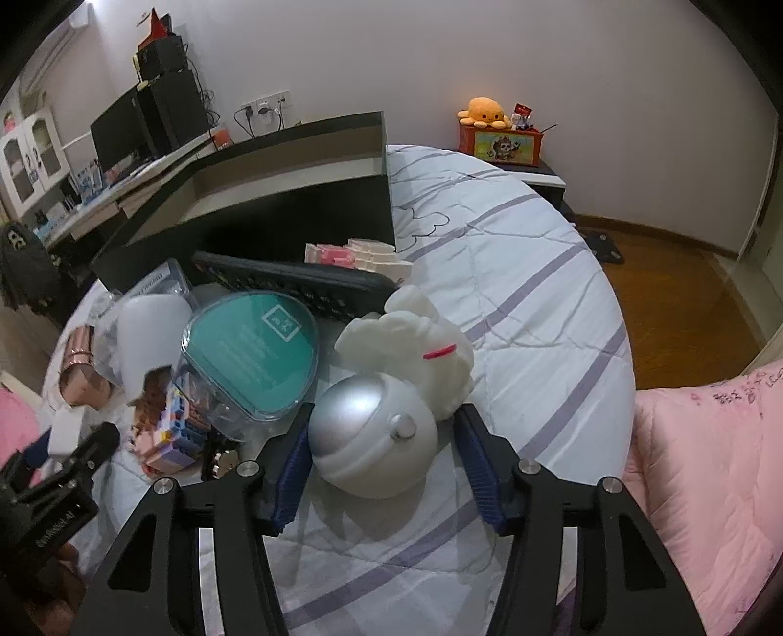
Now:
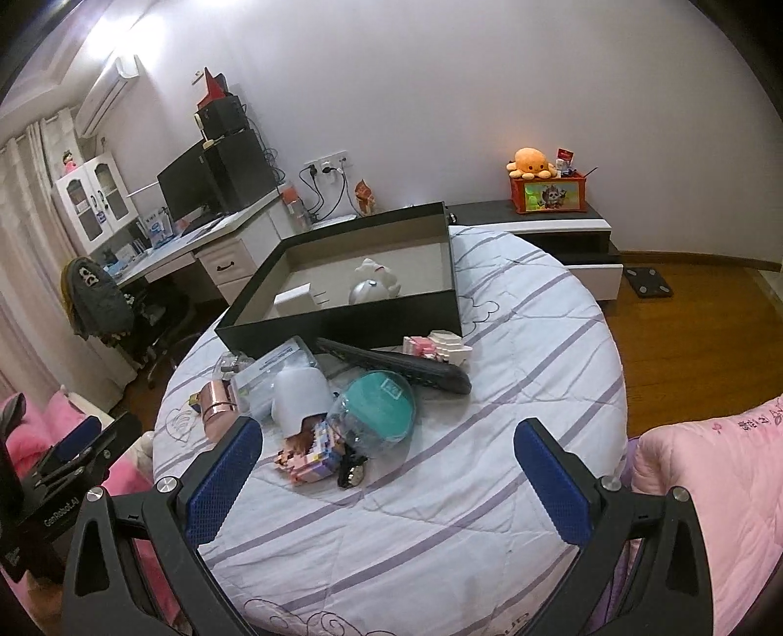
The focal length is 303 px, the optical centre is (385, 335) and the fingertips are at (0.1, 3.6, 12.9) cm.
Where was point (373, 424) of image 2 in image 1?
[234, 385]
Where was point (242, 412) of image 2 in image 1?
[99, 364]
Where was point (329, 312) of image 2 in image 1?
[210, 219]
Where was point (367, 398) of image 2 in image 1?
[231, 339]
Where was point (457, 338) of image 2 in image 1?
[387, 247]
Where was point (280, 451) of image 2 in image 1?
[132, 423]
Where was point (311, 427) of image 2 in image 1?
[164, 387]
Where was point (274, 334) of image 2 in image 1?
[149, 260]
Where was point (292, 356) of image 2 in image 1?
[160, 285]
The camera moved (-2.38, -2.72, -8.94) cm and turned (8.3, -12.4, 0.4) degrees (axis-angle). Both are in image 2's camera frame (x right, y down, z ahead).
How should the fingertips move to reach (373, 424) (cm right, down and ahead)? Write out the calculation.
Match in image 1: (234, 385)
Lens distortion: too large to triangulate
Depth ≈ 19.3 cm
Right of the camera = (x − centre x) × depth / focal length = (373 − 385) × 19.3 / 303 = -0.8 cm
Down from the camera = (y − centre y) × depth / focal length = (424 − 335) × 19.3 / 303 = 5.7 cm
Offset = (right, down, depth) − fingertips = (-0.8, 5.7, 19.3) − (0.1, 3.6, 12.9) = (-0.9, 2.1, 6.4) cm
Would the fingertips close on that exact spot? no
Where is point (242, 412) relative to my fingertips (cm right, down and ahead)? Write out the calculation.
Match in image 1: (99, 364)
Lens distortion: too large to triangulate
Depth ≈ 25.8 cm
Right of the camera ≈ -13.6 cm
Down from the camera ≈ 7.2 cm
Offset = (right, down, depth) − fingertips = (-13.6, 7.2, 25.8) − (0.1, 3.6, 12.9) = (-13.7, 3.6, 12.9) cm
Would the fingertips close on that exact spot? no
